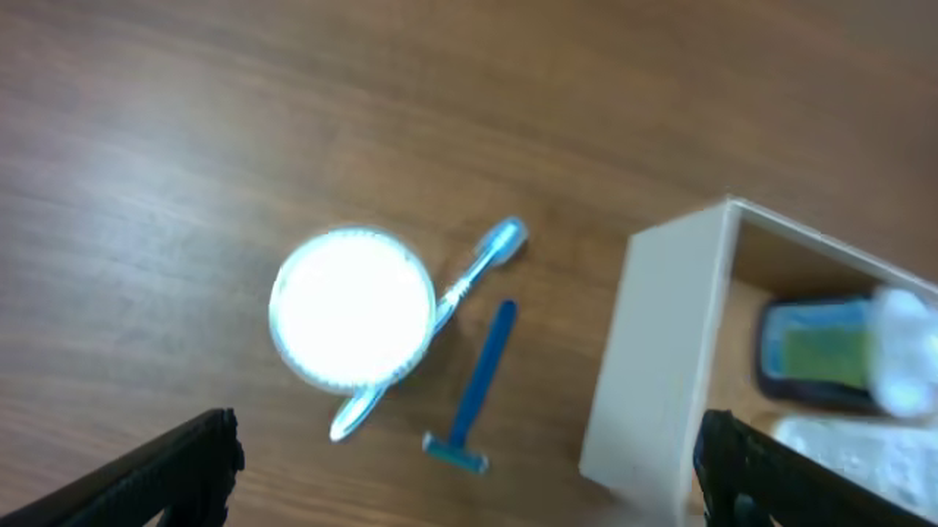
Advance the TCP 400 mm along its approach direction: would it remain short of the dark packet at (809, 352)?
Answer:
No.
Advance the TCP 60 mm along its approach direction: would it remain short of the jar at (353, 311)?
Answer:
Yes.
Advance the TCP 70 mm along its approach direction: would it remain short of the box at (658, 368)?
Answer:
Yes.
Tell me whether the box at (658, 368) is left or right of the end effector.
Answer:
right
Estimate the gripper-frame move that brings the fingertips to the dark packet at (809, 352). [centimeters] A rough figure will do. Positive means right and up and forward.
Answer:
(24, -13, 20)
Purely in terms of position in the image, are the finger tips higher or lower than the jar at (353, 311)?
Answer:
Lower.
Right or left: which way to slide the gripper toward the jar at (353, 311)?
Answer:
left
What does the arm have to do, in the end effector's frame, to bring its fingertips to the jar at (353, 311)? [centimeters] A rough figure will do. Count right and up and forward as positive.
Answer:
(-6, -5, 13)
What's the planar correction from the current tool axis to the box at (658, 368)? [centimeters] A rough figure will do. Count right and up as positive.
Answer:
(11, -11)
